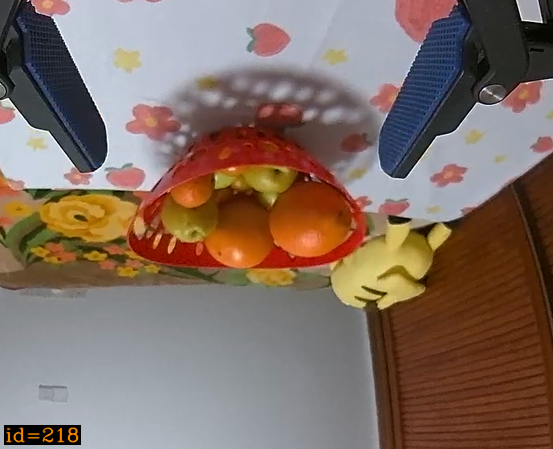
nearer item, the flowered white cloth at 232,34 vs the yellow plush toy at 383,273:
the flowered white cloth
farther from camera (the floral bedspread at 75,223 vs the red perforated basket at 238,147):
the floral bedspread
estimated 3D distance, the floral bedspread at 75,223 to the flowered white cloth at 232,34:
94cm
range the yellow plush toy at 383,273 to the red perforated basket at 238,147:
93cm
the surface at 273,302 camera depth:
240cm
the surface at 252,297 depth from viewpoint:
237cm
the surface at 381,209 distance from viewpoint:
57cm
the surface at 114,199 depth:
96cm
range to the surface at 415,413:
116cm
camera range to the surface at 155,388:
193cm
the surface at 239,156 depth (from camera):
31cm
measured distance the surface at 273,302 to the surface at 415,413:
134cm
